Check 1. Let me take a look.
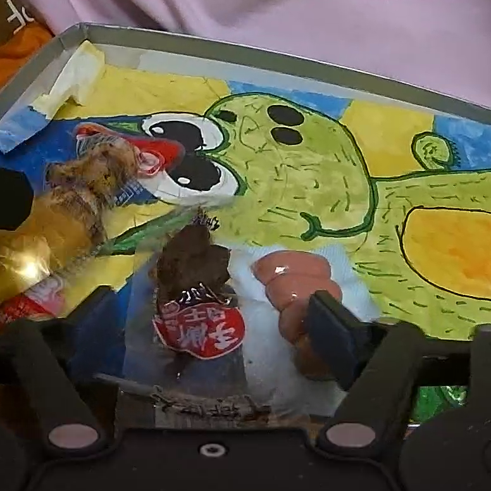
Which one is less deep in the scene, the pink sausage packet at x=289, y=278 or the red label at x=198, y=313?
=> red label
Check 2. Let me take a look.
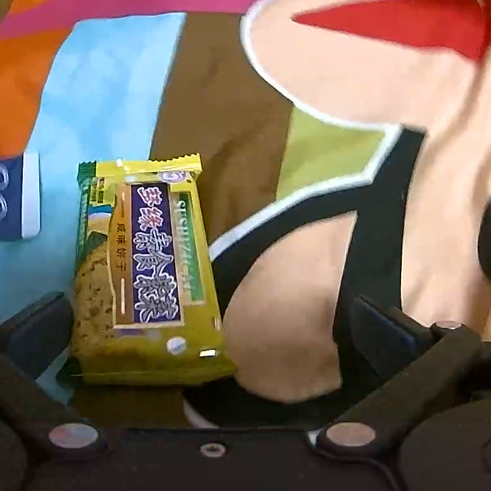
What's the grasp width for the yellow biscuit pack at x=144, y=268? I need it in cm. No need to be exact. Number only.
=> 5
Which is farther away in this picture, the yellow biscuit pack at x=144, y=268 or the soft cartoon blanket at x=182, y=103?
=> soft cartoon blanket
